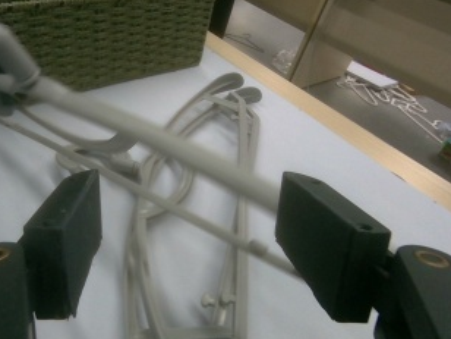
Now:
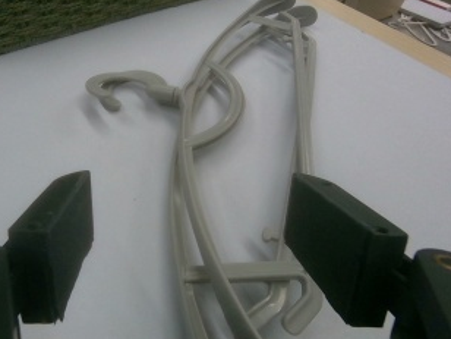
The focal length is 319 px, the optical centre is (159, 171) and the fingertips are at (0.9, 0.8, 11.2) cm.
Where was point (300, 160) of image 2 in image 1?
[238, 228]
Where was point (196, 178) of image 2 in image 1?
[149, 246]
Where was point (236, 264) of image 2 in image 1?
[178, 328]
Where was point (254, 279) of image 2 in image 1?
out of view
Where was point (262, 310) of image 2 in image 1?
out of view
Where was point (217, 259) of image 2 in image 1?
[160, 323]
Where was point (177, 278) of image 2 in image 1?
out of view
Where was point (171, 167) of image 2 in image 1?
[127, 236]
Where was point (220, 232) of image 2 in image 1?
[166, 297]
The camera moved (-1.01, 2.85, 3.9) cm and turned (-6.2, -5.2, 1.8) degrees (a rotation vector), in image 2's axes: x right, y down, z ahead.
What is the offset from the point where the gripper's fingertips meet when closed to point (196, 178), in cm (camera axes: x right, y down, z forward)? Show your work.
Match in image 1: (149, 246)
Lens distortion: small
Corrected for the turn = (149, 246) rotated by (6.2, 5.2, -1.8) degrees = (180, 210)
Parallax in y = 210 - 178 = 32 px
Pixels from centre = 210 - 171 = 39 px
Depth = (focal length * move down - pixels from centre * move ahead) / parallax = (319 * 2.85 - 39 * 3.9) / 32 = (909.15 - 152.1) / 32 = 757.05 / 32 = 23.7 cm
Right of the camera = (x - centre x) * depth / focal length = (196 - 159) * 23.7 / 319 = 2.7 cm
Down from the camera = (y - centre y) * depth / focal length = (178 - 171) * 23.7 / 319 = 0.5 cm
From the fingertips = (right, down, depth) - fingertips = (2.7, 0.5, 23.7) - (0.9, 0.8, 11.2) = (1.8, -0.3, 12.5) cm
Between the fingers? no
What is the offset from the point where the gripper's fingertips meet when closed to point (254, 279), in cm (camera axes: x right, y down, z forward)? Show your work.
Match in image 1: out of view, so can't triangulate
Depth by eye ≈ 18.1 cm
Right of the camera = (x - centre x) * depth / focal length = (254 - 159) * 18.1 / 319 = 5.4 cm
Down from the camera = (y - centre y) * depth / focal length = (279 - 171) * 18.1 / 319 = 6.1 cm
From the fingertips = (right, down, depth) - fingertips = (5.4, 6.1, 18.1) - (0.9, 0.8, 11.2) = (4.5, 5.3, 6.9) cm
Between the fingers? no
